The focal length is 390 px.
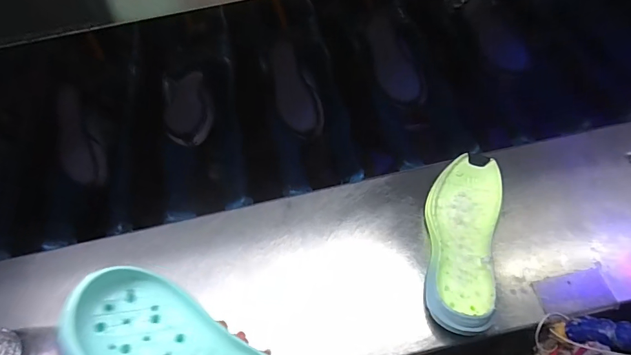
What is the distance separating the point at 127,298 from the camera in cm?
26.8

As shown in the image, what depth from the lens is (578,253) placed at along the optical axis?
493 mm

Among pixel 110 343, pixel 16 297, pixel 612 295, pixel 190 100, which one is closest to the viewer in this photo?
pixel 110 343

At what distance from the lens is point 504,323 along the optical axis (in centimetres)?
45.9

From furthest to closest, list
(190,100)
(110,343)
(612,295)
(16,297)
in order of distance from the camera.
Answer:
1. (190,100)
2. (16,297)
3. (612,295)
4. (110,343)

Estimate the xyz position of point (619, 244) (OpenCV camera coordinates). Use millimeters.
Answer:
(392, 87, 504)

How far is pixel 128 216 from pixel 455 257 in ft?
1.655

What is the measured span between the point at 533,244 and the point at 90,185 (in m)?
0.664

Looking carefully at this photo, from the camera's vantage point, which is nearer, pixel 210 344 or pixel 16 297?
pixel 210 344

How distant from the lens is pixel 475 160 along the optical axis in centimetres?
52.4

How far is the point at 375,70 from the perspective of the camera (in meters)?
0.715

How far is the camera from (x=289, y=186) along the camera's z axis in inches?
24.07

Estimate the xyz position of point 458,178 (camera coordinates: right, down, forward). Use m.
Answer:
(0.193, 0.001, 0.524)

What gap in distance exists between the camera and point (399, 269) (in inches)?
19.94

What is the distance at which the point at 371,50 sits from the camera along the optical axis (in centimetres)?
72.7

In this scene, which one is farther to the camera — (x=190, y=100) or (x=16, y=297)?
(x=190, y=100)

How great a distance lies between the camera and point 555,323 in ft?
1.481

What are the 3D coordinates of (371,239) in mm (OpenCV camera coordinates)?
(75, 84, 522)

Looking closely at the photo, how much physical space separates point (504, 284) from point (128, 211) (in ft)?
1.875

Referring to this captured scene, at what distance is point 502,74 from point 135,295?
2.369 ft

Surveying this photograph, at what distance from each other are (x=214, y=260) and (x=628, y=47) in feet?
2.793

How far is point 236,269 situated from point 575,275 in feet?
1.386
